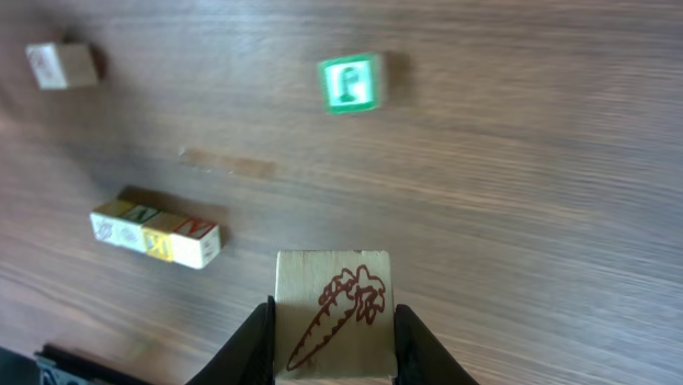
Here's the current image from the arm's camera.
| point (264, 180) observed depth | 281 mm. |
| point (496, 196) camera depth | 234 mm. |
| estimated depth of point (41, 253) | 425 mm. |
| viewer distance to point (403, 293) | 288 mm. |
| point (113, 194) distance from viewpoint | 342 mm. |
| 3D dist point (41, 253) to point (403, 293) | 439 mm. |
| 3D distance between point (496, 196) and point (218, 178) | 213 mm. |
